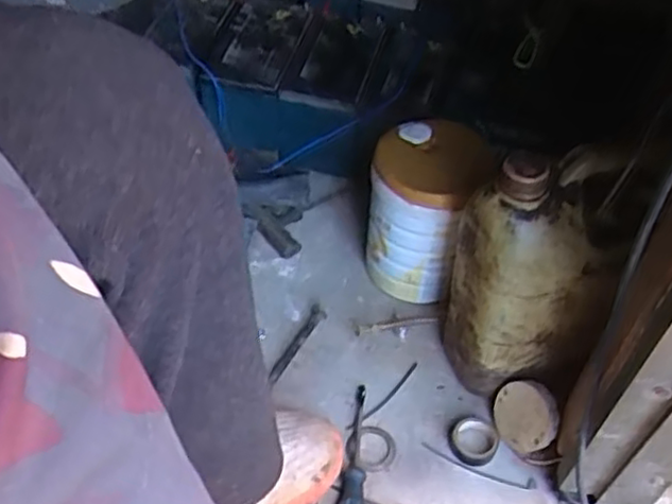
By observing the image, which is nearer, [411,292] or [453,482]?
[453,482]

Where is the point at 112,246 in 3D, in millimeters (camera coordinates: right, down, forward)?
(-90, -2, 300)

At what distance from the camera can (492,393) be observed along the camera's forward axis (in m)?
0.748

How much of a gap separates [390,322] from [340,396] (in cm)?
9.9

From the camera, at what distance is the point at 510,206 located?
61.2 cm

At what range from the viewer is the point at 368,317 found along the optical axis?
0.824 metres

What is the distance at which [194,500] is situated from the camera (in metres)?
0.302

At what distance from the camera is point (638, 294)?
20.57 inches

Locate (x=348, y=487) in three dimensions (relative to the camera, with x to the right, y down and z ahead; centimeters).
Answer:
(1.2, 22.0, 67.8)

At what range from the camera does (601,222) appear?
60.3 cm

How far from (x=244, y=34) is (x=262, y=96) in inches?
4.59

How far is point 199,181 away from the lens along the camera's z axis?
337 millimetres

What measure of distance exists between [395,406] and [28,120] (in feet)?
1.816

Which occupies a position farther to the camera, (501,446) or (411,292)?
(411,292)

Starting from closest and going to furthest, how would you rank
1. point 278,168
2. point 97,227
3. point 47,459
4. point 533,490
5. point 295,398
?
point 47,459, point 97,227, point 533,490, point 295,398, point 278,168

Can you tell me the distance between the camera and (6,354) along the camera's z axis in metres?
0.252

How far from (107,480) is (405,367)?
54.8 centimetres

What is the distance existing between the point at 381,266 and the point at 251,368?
1.180ft

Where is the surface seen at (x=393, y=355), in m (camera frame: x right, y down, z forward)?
(0.064, 0.116, 0.812)

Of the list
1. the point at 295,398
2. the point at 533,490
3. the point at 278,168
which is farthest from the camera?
the point at 278,168

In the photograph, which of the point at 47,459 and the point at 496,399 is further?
the point at 496,399

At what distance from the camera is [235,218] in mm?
395

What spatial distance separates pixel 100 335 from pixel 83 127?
79 mm
